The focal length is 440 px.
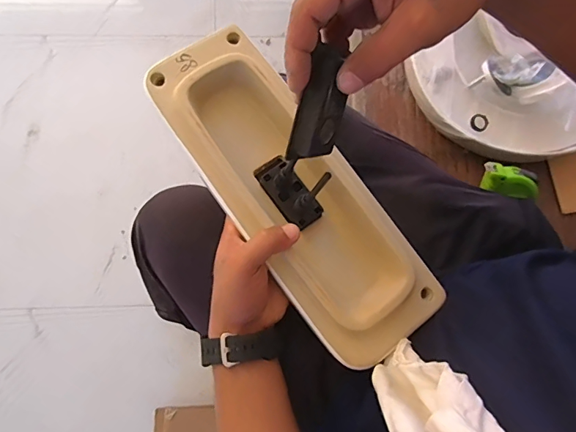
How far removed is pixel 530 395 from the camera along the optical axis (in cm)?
25.4

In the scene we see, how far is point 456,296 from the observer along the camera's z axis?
38.7cm

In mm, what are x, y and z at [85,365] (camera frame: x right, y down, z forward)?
(-435, 320, 937)

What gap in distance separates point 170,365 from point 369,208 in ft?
2.40

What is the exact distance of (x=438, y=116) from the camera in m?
0.62

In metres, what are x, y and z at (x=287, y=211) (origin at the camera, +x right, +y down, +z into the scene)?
(0.000, -0.004, 0.418)

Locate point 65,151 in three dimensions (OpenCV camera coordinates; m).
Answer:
(-0.487, -0.142, 0.955)

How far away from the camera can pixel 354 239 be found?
0.41 meters

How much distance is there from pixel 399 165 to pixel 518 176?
0.527ft

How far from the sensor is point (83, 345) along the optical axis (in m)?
0.94

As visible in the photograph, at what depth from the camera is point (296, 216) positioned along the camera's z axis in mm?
417

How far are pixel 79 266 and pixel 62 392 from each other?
26.9cm

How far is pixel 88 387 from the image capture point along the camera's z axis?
940 millimetres

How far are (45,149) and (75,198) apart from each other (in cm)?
13.0

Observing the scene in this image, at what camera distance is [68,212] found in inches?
37.26

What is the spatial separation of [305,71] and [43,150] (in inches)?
34.25

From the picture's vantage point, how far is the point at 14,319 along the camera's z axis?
91.3 cm

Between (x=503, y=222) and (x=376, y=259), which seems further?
(x=503, y=222)

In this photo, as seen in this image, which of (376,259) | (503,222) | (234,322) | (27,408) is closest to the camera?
(234,322)

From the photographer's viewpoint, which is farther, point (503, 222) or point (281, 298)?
point (503, 222)

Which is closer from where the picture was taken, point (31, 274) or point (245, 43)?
point (245, 43)

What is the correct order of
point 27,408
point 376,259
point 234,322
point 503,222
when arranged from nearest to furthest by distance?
point 234,322 → point 376,259 → point 503,222 → point 27,408

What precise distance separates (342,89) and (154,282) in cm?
31.0
